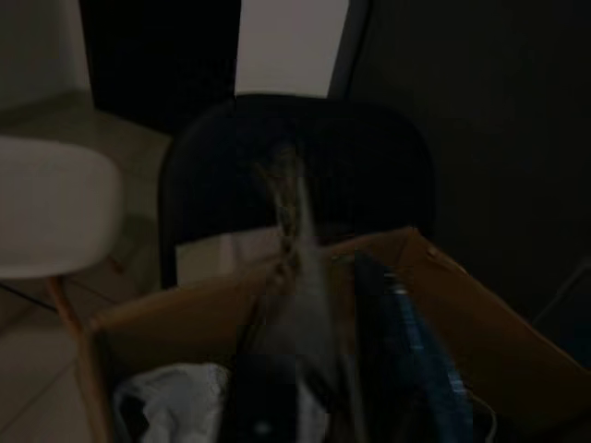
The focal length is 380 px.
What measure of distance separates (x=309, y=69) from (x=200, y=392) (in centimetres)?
44.7

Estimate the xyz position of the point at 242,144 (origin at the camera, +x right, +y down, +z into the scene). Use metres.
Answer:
(-0.074, -0.096, 0.487)

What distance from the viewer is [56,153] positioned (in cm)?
89.6

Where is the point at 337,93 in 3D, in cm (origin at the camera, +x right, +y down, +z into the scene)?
(6.2, -20.7, 62.1)

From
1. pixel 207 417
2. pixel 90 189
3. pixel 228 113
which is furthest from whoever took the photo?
pixel 90 189

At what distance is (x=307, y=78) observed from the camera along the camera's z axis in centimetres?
56.2

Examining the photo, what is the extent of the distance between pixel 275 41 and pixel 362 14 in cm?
14.4

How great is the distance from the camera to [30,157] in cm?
87.7

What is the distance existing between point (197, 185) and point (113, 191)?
19.41 inches

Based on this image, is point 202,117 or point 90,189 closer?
point 202,117

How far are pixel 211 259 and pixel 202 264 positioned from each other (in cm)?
1.4

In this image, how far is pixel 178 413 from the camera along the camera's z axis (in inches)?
13.76

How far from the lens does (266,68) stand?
0.576 meters

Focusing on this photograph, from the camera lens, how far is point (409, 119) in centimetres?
64.6

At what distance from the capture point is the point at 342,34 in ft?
1.702

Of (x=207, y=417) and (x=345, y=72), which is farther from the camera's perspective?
(x=345, y=72)

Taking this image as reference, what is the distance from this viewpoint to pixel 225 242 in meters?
0.498

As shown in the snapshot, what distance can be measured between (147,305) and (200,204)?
155 millimetres

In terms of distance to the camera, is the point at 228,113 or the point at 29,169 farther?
the point at 29,169

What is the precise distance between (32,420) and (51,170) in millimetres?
561

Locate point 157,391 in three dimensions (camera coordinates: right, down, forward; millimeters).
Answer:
(-139, 169, 365)

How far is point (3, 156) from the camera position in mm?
862

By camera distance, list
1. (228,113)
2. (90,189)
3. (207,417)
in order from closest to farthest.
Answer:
(207,417) < (228,113) < (90,189)
